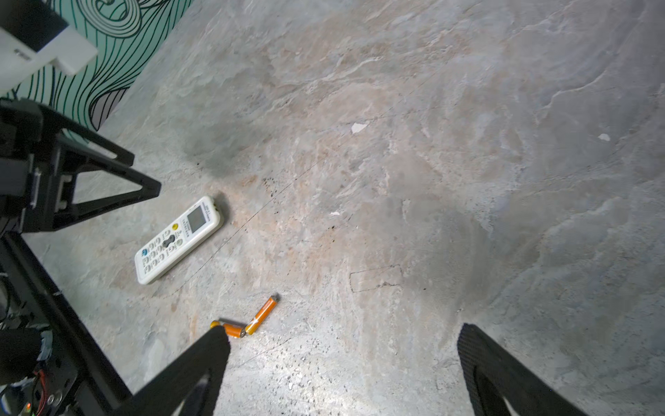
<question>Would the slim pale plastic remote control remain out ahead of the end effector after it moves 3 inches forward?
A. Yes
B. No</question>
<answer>A.</answer>
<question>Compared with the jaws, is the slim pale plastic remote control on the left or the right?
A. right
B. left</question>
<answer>B.</answer>
